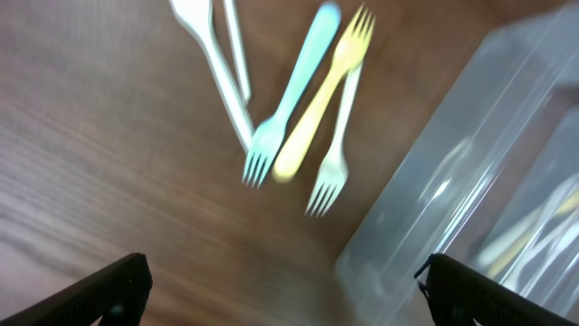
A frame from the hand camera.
Is the gap between the fingertips and the white fork at pixel (332, 173) smaller than 0.074 meters?
A. Yes
B. No
B
how far to the pale plastic utensil at pixel (270, 132) from the fingertips
A. 0.252 meters
B. 0.167 meters
C. 0.111 meters
B
